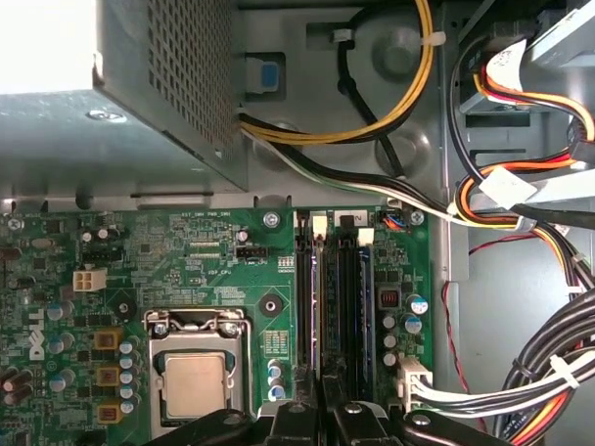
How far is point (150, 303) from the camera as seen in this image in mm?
195

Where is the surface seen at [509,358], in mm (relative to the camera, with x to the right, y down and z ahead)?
(115, 73, 208)

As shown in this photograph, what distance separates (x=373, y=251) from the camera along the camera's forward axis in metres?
0.194

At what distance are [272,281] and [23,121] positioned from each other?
13.9 cm

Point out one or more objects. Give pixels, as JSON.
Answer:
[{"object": "bundled cables", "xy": [529, 367]}]

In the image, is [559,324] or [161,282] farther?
[161,282]

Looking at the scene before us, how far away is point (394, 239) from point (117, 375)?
0.153m

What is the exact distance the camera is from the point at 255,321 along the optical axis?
19.4cm

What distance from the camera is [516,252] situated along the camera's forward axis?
20.8cm

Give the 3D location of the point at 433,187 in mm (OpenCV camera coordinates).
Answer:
(71, -19, 204)

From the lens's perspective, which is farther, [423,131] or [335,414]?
[423,131]

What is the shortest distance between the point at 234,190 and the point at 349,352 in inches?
3.71

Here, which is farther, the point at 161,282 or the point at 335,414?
the point at 161,282

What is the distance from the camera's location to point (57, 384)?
18.9 centimetres

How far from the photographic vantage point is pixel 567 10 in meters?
0.121

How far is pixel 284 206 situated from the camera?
0.205 meters

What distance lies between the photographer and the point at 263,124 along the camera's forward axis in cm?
18.1

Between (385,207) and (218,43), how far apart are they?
0.348 ft
